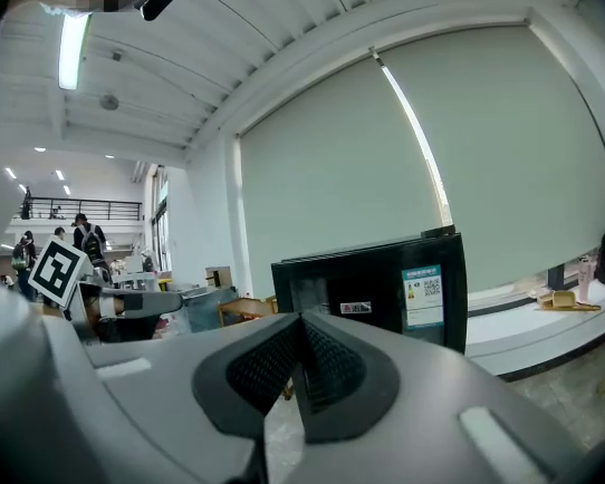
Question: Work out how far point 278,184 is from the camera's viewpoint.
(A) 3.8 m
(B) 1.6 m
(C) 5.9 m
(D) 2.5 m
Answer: B

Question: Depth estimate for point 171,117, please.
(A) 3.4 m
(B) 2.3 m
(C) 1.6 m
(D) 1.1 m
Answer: C

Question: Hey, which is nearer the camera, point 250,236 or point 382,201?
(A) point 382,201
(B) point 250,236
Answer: A

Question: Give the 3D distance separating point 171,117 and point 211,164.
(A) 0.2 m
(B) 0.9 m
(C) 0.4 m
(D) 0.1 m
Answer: B

